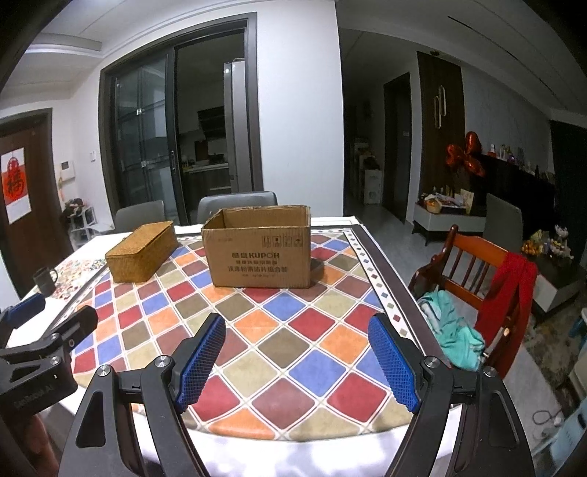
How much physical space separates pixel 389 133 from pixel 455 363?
134.14 inches

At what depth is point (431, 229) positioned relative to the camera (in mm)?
2114

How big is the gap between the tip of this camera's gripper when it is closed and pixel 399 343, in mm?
61

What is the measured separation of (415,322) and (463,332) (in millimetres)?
326

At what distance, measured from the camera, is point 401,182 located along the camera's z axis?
2832 millimetres

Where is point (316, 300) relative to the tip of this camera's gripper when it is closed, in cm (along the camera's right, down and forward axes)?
(4.0, 6.3, 33.7)

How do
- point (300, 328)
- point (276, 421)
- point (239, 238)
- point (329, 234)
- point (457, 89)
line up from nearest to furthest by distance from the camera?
point (276, 421), point (300, 328), point (239, 238), point (329, 234), point (457, 89)

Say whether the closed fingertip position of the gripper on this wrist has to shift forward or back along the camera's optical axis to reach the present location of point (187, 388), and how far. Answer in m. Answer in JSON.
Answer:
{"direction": "back", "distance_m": 0.065}

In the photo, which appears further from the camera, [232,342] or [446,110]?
[446,110]

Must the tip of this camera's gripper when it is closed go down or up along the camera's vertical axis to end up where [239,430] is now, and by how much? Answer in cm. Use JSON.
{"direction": "down", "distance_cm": 19.5}

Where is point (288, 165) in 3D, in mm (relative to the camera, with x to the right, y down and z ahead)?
(-58, -619, 1528)

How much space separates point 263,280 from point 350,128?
412.4cm

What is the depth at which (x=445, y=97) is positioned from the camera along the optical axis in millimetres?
1674

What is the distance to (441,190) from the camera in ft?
7.36

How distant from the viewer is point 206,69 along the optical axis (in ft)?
7.93

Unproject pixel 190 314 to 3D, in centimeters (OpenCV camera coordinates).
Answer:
(-22.6, 13.0, 43.2)

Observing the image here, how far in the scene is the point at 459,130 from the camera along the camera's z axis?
1.88m

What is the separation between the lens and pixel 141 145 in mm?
1483

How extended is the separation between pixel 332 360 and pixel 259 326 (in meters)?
0.15

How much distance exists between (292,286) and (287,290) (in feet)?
0.05

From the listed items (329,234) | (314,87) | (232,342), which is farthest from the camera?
(314,87)

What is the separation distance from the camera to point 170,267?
0.61 metres

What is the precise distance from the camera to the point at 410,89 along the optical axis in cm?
197.9

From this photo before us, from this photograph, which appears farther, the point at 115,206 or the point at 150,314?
the point at 115,206

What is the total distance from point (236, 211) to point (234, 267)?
16.6cm

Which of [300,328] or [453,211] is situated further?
[453,211]

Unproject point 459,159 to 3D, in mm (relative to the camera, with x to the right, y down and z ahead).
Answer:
(1851, -1071, 1934)
